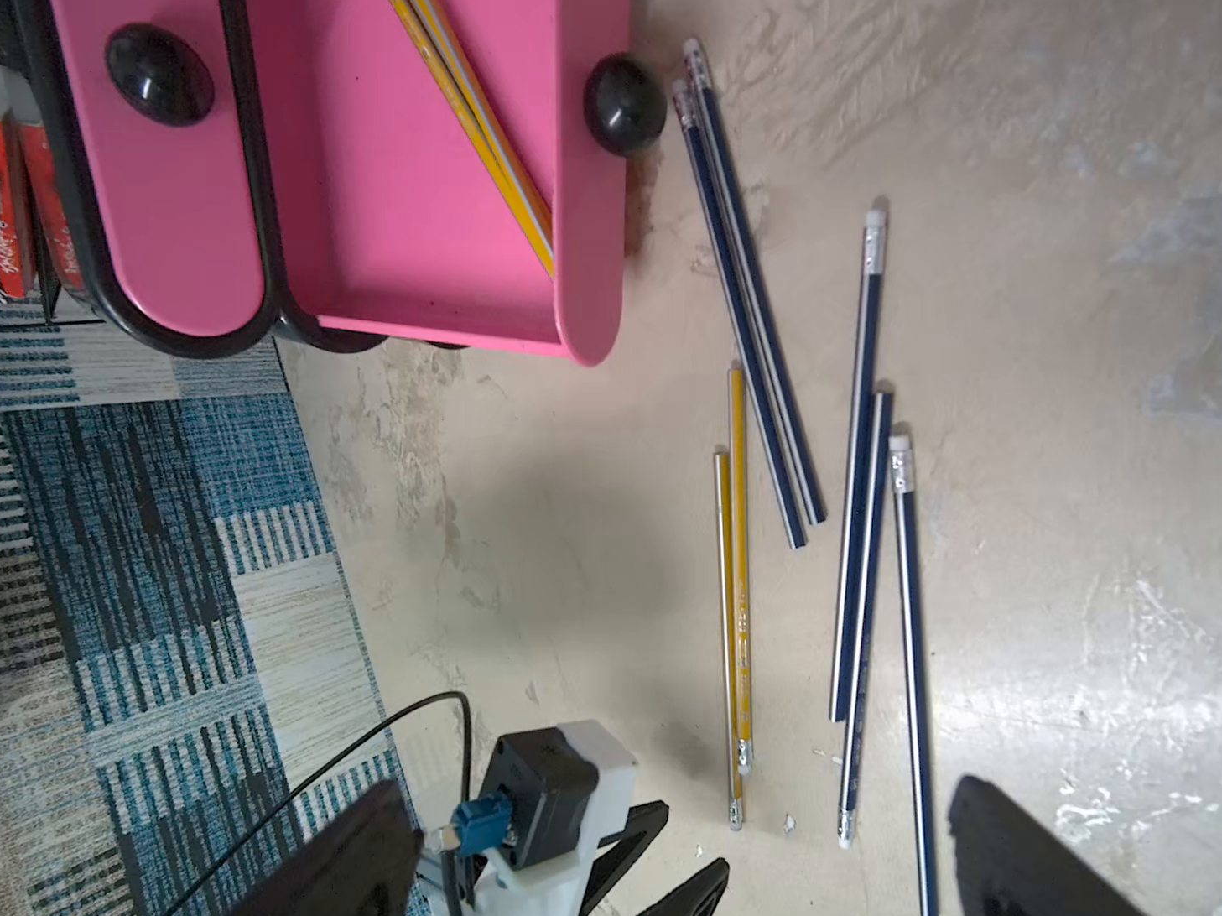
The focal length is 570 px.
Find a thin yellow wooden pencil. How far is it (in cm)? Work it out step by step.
Position in the image: (736, 377)
Edges: (735, 366), (745, 773)
Size in the image = sqrt((745 - 735)**2 + (773 - 366)**2) = 407 px
Real size ~ 19.3 cm
Distance = focal length * real size / size in the image = 570 * 19.3 / 407 = 27.0 cm
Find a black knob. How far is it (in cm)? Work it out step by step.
Position in the image: (161, 76)
Edges: (130, 103), (188, 45)
Size in the image = sqrt((188 - 130)**2 + (103 - 45)**2) = 82 px
Real size ~ 2.9 cm
Distance = focal length * real size / size in the image = 570 * 2.9 / 82 = 20.2 cm
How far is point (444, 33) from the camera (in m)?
0.25
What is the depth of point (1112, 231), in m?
0.16
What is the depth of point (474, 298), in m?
0.29
